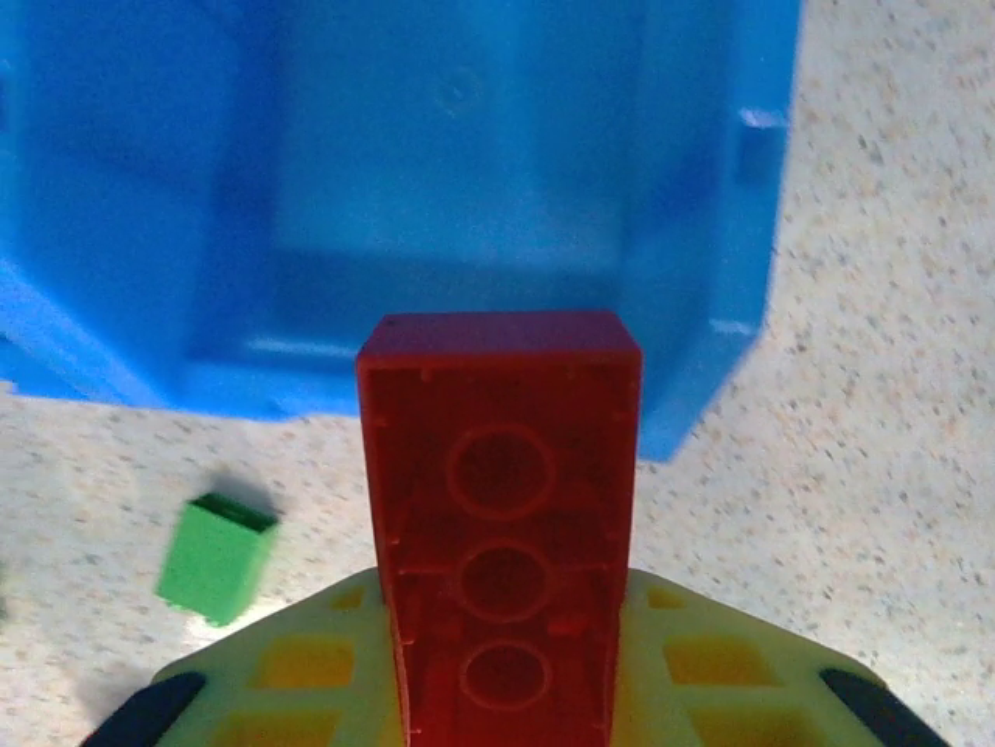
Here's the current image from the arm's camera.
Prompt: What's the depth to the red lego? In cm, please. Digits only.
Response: 7.1

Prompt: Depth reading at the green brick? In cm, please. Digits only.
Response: 21.9

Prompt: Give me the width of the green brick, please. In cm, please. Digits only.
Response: 3.3

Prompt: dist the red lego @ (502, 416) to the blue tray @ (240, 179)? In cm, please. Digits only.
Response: 16.2

